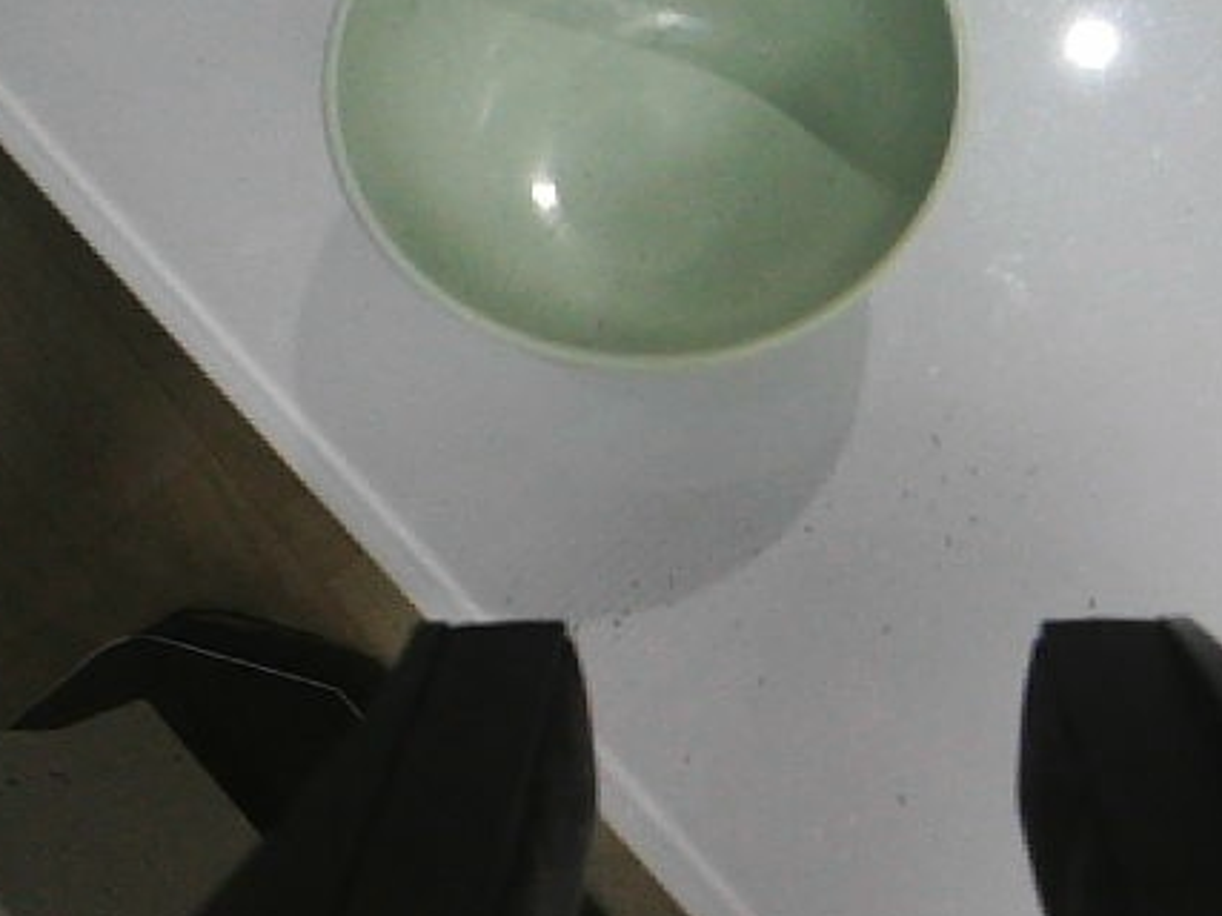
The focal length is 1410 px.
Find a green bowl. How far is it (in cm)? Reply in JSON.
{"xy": [645, 75], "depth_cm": 35.5}
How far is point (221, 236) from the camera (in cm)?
34.7
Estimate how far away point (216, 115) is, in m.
0.36
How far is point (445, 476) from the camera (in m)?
0.33
